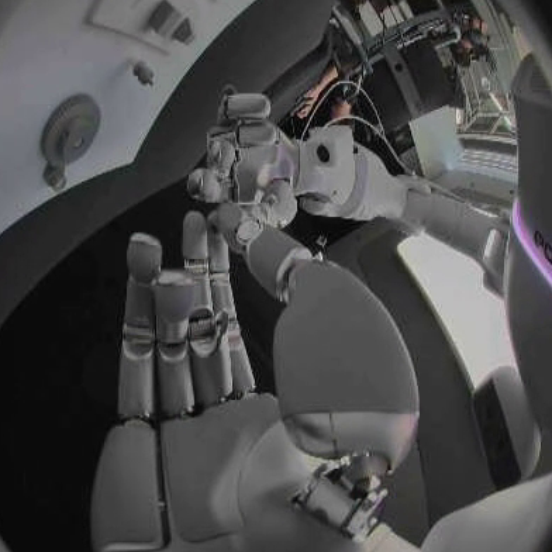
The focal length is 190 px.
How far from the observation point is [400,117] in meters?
0.772

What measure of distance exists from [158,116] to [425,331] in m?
1.980

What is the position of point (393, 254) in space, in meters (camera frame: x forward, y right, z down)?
(1.973, 1.366, -0.211)

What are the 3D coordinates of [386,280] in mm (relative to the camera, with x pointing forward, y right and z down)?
(1876, 1204, 33)

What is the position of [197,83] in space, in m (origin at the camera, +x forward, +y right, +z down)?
(0.231, -0.119, -0.254)

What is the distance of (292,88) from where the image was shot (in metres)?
0.755

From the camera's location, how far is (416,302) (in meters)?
1.537

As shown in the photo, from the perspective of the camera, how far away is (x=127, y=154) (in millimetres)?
213

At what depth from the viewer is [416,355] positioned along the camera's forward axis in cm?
132.1

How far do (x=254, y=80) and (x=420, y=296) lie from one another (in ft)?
6.273

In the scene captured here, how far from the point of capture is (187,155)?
0.492 metres

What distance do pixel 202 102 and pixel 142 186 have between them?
221 millimetres

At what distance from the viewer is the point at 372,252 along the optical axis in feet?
7.246

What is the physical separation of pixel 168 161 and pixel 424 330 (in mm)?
1964

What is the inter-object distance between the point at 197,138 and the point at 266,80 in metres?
0.244

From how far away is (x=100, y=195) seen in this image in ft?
0.718

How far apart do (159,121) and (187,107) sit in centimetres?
6.8

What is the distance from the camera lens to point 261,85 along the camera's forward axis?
449 millimetres
